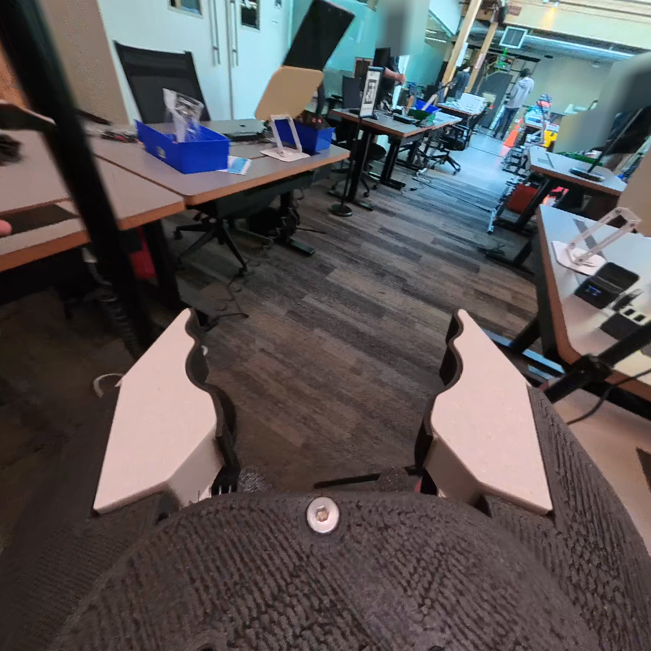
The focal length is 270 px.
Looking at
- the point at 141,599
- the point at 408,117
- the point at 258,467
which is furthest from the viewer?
the point at 408,117

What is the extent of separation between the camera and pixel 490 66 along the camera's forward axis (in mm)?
4756

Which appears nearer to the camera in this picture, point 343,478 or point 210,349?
point 343,478

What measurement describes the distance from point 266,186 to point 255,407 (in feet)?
3.272

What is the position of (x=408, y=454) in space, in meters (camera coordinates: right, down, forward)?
(0.354, 0.550, 1.162)

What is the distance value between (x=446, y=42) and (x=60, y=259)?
6.773 meters

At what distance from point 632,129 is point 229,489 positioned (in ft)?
15.180

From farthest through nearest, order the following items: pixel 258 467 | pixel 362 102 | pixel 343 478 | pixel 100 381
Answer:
pixel 362 102 > pixel 100 381 > pixel 258 467 > pixel 343 478

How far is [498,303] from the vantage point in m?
2.159

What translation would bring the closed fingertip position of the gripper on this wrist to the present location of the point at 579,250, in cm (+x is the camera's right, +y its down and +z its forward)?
(91.0, -25.7, 82.5)

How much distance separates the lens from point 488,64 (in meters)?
4.755

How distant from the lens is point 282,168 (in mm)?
1234

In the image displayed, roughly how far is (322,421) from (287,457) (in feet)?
0.693

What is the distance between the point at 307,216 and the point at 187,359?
279.3 centimetres

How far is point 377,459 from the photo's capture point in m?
1.124

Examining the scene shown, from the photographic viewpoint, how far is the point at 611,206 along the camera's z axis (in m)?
2.263

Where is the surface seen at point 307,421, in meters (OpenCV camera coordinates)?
(-0.077, 0.416, 1.185)

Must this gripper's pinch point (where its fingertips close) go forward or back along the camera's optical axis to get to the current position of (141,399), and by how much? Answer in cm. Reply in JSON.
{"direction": "back", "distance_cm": 7.5}

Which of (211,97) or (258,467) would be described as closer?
(258,467)

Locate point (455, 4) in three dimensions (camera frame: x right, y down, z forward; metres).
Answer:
(2.161, -5.315, 4.528)

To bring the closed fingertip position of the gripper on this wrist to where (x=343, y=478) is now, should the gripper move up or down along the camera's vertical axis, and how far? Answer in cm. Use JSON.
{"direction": "down", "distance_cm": 54.7}

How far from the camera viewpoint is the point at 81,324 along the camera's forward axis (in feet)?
4.366

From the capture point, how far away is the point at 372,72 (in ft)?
6.819

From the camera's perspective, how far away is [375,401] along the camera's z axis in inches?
51.94

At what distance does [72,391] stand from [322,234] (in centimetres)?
199.9

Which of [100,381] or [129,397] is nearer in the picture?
[129,397]

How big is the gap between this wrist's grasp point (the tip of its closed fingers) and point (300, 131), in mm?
1704
